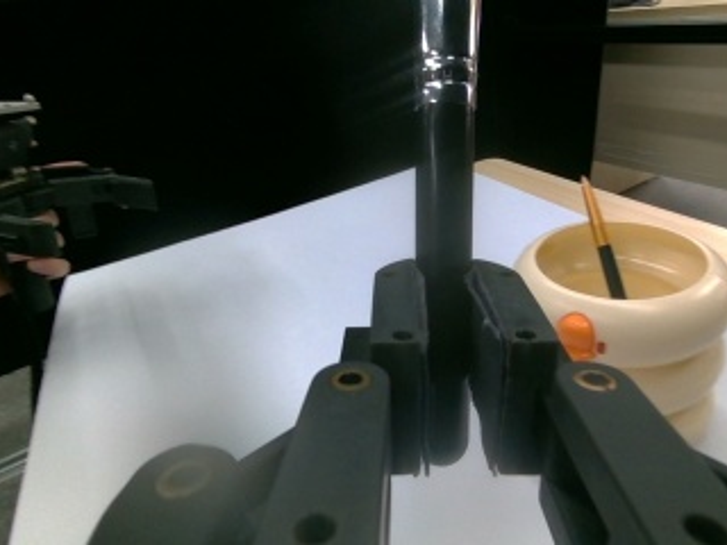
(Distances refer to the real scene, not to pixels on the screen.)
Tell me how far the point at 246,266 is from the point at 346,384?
47.2 cm

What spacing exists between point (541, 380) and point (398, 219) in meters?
0.491

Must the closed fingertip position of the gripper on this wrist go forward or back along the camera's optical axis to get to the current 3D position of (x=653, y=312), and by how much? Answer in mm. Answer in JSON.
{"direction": "forward", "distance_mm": 81}

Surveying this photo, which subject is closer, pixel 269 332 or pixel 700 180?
pixel 269 332

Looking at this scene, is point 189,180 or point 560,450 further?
point 189,180

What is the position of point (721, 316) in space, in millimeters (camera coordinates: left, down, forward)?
(-150, 19, 195)

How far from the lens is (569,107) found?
1336mm

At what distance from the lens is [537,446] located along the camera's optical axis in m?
0.073

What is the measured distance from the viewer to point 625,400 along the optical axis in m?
0.062

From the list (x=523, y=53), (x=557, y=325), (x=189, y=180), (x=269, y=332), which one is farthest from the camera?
(x=523, y=53)

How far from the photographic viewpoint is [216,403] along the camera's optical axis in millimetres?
346

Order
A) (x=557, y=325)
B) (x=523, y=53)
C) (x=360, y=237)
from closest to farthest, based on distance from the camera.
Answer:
(x=557, y=325), (x=360, y=237), (x=523, y=53)

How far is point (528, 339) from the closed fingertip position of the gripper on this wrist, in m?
0.041

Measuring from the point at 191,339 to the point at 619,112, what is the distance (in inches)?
64.72

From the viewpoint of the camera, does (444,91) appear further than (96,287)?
No

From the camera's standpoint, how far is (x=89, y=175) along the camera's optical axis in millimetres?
416

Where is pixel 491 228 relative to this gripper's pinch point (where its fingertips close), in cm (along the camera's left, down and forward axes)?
(-11.4, -5.1, 38.3)

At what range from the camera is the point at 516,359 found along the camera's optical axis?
0.069 meters

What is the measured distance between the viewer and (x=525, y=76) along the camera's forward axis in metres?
1.418

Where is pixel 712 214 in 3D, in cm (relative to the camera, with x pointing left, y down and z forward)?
(-125.3, -20.8, 167.5)

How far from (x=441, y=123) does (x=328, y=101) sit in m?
1.182

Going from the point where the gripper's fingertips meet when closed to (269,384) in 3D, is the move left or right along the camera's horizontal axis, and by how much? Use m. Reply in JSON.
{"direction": "left", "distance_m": 0.082}

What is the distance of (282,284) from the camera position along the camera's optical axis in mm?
473

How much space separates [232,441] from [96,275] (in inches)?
14.25

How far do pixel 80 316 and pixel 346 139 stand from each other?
868 millimetres

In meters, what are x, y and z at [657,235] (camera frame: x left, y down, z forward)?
(-0.154, -0.020, 0.246)

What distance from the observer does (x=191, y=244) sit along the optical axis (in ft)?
1.990
